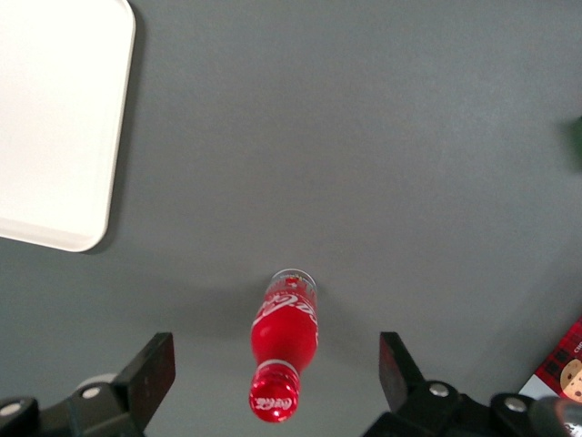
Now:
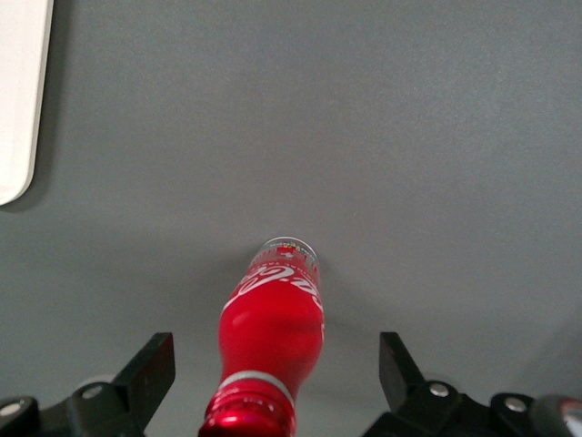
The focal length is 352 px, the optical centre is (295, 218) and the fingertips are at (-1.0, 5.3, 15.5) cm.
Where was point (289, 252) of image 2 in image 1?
[294, 282]
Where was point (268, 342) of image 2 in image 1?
[283, 345]
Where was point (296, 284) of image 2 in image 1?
[299, 307]
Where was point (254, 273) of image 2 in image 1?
[271, 300]
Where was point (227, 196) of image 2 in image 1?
[247, 238]
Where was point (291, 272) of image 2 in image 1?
[296, 299]
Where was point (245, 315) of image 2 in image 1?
[268, 329]
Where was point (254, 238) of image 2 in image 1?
[267, 269]
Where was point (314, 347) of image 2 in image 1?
[311, 348]
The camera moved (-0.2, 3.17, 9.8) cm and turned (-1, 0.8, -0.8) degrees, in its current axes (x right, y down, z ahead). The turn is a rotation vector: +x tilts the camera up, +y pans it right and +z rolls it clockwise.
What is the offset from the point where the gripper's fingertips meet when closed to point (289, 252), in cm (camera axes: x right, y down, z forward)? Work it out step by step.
Match in image 1: (294, 282)
Lens distortion: small
Without the rotation = (294, 282) rotated by (1, -0.8, 0.8) degrees = (288, 276)
Shift in y = 276 - 252 = 24 px
Pixels from centre = 276 - 218 = 58 px
Depth = (focal length * move down - pixels from centre * move ahead) / shift = (352 * 3.17 - 58 * 9.8) / 24 = (1115.84 - 568.4) / 24 = 547.44 / 24 = 22.8 cm
Right of the camera = (x - centre x) * depth / focal length = (289 - 295) * 22.8 / 352 = -0.4 cm
Down from the camera = (y - centre y) * depth / focal length = (252 - 218) * 22.8 / 352 = 2.2 cm
From the fingertips = (right, down, depth) - fingertips = (-0.4, 2.2, 22.8) - (-1.0, 5.3, 15.5) = (0.6, -3.1, 7.3) cm
Between the fingers? no
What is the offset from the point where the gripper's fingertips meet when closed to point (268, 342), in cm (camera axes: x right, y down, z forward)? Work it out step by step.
Match in image 1: (283, 345)
Lens distortion: small
Without the rotation = (283, 345) rotated by (1, -0.8, 0.8) degrees = (276, 338)
Shift in x = 276 - 268 = 8 px, too small to triangulate
Depth ≈ 13.9 cm
Right of the camera = (x - centre x) * depth / focal length = (268 - 295) * 13.9 / 352 = -1.1 cm
Down from the camera = (y - centre y) * depth / focal length = (342 - 218) * 13.9 / 352 = 4.9 cm
From the fingertips = (right, down, depth) - fingertips = (-1.1, 4.9, 13.9) - (-1.0, 5.3, 15.5) = (-0.1, -0.4, -1.6) cm
Between the fingers? yes
